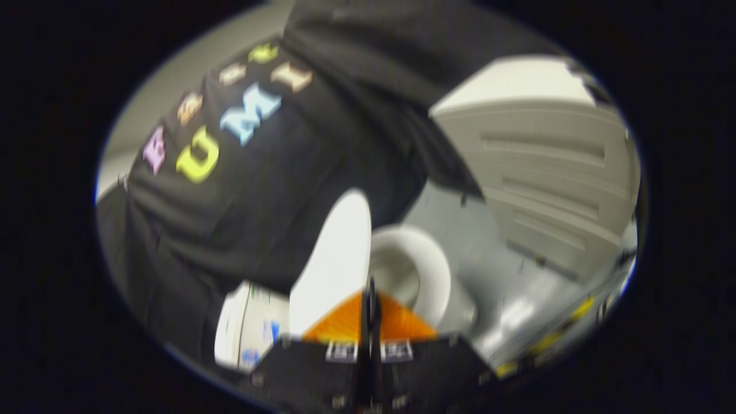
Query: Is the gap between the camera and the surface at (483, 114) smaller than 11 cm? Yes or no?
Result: No.
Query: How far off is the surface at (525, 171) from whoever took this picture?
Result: Approx. 21.5 cm.
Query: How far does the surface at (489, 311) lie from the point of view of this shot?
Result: Approx. 44.6 cm.
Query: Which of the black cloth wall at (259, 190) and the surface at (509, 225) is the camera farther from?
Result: The black cloth wall at (259, 190).
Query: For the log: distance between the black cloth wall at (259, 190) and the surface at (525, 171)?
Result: Approx. 110.3 cm.
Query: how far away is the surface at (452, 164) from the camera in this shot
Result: Approx. 95.7 cm.
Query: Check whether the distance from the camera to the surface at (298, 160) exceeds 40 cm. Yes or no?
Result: Yes.
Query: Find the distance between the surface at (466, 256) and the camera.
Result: Approx. 66.7 cm.
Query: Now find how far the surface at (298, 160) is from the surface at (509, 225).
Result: Approx. 100.6 cm.
